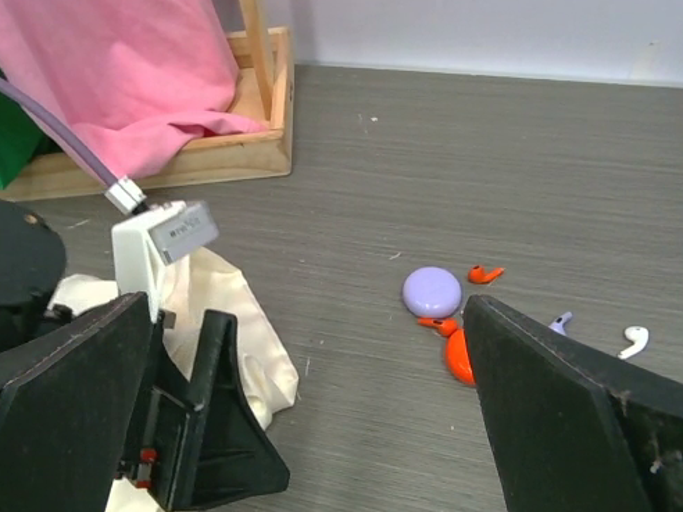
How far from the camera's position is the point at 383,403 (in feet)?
1.400

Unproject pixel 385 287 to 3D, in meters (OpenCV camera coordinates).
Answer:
(0.039, 0.029, 0.495)

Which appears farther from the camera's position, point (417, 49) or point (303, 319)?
point (417, 49)

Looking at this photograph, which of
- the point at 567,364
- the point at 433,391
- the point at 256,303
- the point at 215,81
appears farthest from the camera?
the point at 215,81

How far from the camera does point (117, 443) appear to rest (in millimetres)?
125

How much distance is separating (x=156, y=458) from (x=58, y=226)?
0.386 meters

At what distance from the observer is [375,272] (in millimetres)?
506

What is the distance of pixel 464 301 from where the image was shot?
47.7 cm

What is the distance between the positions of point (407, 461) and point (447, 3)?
1.744 feet

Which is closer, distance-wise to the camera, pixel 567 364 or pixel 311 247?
pixel 567 364

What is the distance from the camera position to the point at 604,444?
0.267ft

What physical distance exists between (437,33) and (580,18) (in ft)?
0.543

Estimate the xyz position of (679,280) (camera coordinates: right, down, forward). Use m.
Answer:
(0.288, 0.021, 0.478)

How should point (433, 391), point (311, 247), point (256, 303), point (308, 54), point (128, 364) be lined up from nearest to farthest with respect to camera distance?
point (128, 364)
point (433, 391)
point (256, 303)
point (311, 247)
point (308, 54)

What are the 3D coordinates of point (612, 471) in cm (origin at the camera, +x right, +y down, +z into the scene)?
(3.8, 3.0, 7.9)

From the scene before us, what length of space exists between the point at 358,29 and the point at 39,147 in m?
0.419

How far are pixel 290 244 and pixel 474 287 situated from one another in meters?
0.177

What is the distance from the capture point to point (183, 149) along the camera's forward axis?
0.560m

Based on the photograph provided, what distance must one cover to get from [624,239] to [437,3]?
360mm

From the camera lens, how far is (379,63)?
0.737 m

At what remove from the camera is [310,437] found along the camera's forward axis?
41.3cm

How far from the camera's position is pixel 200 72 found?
628mm
